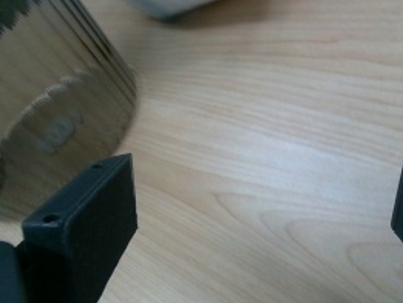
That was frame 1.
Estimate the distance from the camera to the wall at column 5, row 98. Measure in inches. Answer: 7.8 inches.
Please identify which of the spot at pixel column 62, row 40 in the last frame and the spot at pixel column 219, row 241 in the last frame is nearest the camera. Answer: The spot at pixel column 219, row 241 in the last frame.
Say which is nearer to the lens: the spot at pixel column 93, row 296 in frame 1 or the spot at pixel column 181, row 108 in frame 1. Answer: The spot at pixel column 93, row 296 in frame 1.
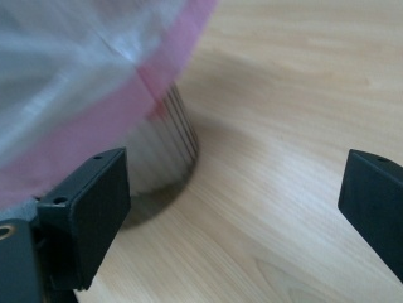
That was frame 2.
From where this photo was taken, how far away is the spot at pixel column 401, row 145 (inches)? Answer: 9.0 inches.
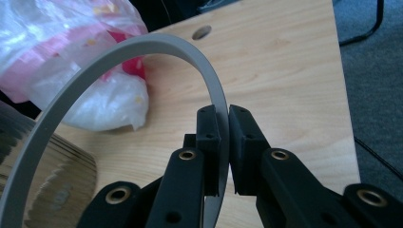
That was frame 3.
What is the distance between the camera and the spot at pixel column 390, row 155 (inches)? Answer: 26.9 inches.
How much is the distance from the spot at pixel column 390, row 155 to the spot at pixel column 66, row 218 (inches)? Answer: 35.9 inches.
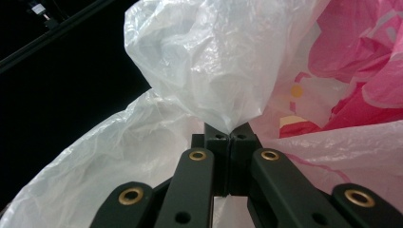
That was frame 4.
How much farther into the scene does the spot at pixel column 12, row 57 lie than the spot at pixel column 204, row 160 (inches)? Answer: 32.3 inches.
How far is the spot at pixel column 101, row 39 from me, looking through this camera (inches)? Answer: 41.4 inches.
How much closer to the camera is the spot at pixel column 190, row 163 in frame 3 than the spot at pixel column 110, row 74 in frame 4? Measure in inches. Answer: 41.6 inches.
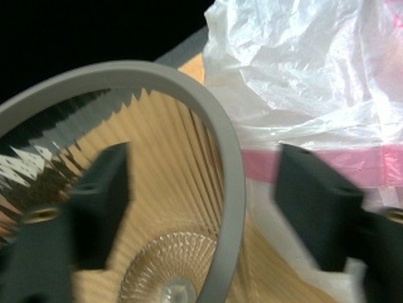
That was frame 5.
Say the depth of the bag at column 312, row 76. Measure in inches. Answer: 6.4 inches.
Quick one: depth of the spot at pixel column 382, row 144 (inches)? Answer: 6.0 inches.
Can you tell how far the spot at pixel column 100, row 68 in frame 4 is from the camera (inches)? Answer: 42.9 inches.
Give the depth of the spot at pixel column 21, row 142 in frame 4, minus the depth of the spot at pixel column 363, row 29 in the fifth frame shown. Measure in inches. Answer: 32.4 inches.
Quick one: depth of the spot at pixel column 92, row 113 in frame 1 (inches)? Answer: 9.5 inches.
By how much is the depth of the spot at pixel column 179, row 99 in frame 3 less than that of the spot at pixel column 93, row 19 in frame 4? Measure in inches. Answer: 25.1 inches.
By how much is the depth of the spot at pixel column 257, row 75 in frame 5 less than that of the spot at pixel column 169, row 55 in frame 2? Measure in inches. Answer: 1.2 inches.
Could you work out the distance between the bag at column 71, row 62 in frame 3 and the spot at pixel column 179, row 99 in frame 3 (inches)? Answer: 6.9 inches.
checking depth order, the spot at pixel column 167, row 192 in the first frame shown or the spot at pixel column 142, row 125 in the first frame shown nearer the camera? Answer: The spot at pixel column 167, row 192 in the first frame shown.
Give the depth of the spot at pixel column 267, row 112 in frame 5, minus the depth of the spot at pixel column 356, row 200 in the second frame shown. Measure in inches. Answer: 2.9 inches.
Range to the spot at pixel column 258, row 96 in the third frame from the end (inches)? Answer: 11.4 inches.
